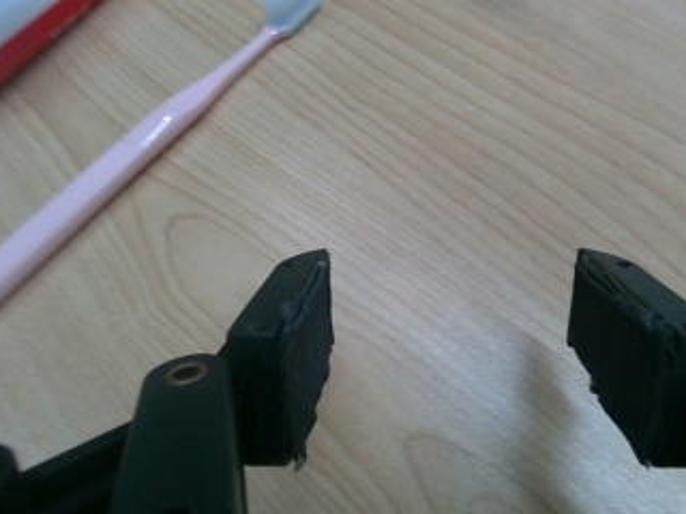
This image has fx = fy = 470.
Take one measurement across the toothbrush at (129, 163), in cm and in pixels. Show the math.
Physical size ~ 1.2 cm
Opposite edges: (114, 146), (138, 173)
Size in pixels = sqrt((138 - 114)**2 + (173 - 146)**2) = 36 px
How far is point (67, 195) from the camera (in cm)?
14.6
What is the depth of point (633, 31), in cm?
18.8
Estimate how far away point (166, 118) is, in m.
0.16
